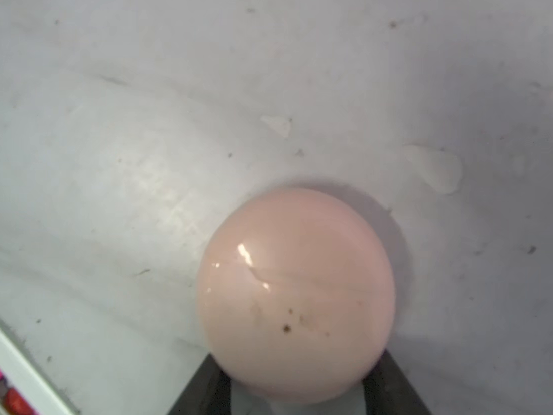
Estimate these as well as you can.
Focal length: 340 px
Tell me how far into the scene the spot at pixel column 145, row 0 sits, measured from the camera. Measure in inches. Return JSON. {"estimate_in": 4}
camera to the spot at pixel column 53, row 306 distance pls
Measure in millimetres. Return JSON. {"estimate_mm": 109}
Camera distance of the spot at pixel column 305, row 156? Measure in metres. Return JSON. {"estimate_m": 0.10}
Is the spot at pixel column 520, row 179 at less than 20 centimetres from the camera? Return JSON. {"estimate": true}
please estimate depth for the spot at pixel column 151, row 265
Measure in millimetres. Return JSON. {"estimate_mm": 104}
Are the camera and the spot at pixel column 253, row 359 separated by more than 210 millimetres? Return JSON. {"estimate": false}
